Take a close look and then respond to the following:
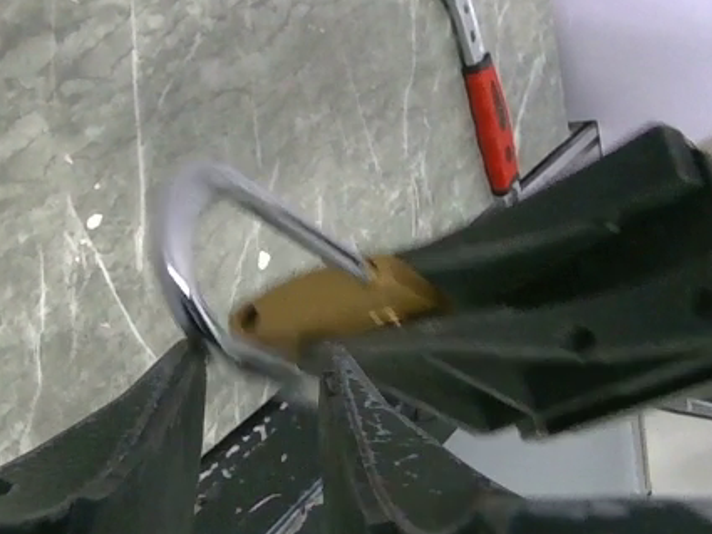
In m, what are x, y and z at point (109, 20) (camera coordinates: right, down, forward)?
(-0.109, -0.108, 0.310)

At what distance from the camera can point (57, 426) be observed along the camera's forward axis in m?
0.30

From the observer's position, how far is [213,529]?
0.37m

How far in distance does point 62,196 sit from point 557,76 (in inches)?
20.58

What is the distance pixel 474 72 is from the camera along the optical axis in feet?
1.79

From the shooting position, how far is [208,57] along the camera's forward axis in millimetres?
356

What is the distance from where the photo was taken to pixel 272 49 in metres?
0.39

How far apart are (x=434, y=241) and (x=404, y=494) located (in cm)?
16.0

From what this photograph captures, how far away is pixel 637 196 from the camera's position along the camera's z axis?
0.704 feet

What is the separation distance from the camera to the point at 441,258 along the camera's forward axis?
8.93 inches

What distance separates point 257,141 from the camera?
385 millimetres

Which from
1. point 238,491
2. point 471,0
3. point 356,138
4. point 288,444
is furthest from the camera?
point 471,0

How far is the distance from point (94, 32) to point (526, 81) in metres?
0.43

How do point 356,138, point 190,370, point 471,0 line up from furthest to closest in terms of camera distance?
point 471,0 → point 356,138 → point 190,370

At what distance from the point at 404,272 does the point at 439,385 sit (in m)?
0.05

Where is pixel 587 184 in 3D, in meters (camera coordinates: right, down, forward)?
(0.069, -0.024, 0.223)

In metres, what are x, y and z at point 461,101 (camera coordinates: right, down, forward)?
(0.078, -0.124, 0.551)

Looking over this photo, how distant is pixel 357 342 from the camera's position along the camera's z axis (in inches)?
8.51

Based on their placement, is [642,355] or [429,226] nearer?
[642,355]

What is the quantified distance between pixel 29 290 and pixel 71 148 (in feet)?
0.21

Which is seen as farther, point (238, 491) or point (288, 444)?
point (288, 444)

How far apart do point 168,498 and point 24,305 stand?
21.3cm

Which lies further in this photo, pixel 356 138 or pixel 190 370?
pixel 356 138
